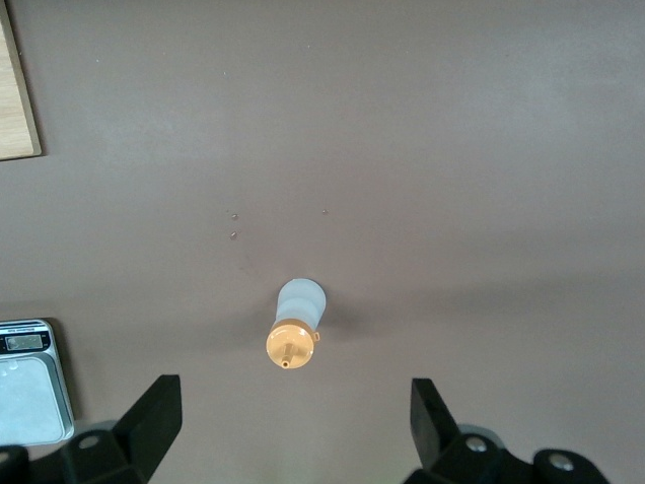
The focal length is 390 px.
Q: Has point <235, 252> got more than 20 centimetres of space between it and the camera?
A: Yes.
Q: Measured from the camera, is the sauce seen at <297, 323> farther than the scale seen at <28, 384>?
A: No.
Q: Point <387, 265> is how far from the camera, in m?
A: Somewhere near 0.573 metres.
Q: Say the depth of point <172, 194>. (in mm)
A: Somewhere near 564 millimetres.
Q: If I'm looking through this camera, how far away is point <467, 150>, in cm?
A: Estimated at 53.8 centimetres.
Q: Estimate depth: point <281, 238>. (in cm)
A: The camera is 57.1 centimetres from point <281, 238>.
